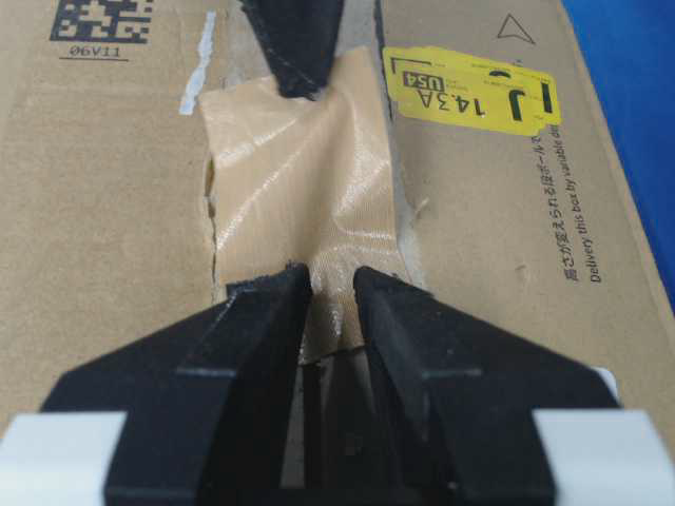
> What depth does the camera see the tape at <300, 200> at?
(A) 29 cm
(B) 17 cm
(B)
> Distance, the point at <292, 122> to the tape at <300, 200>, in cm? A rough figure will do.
2 cm.
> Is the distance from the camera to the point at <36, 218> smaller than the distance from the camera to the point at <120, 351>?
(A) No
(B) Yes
(A)
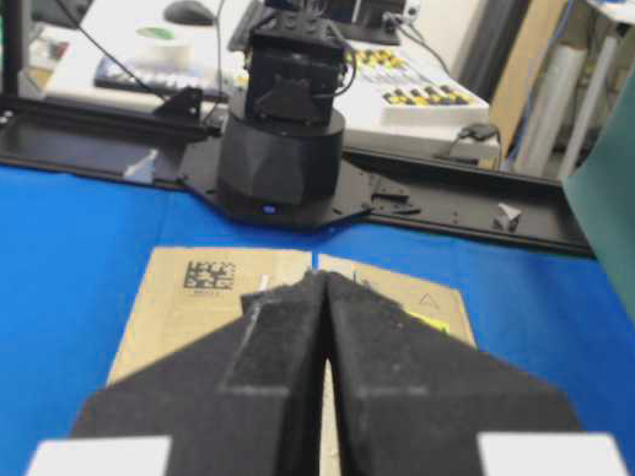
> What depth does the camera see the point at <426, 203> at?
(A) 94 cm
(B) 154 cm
(A)
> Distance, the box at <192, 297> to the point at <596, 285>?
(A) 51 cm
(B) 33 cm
(A)
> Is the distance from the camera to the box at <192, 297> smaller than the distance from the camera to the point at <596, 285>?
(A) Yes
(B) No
(A)
